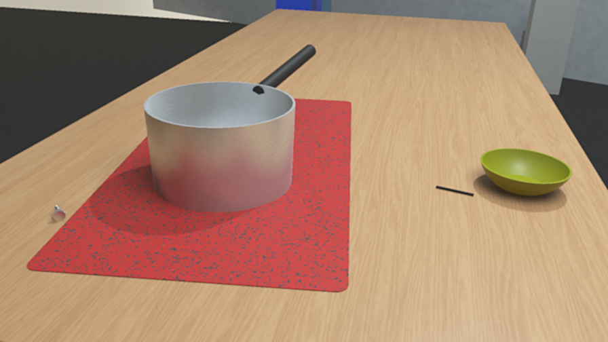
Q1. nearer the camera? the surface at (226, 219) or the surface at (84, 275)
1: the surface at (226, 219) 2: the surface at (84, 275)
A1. 2

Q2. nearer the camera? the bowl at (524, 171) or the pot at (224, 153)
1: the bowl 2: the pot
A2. 2

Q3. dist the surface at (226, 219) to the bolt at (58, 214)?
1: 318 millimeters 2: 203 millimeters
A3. 2

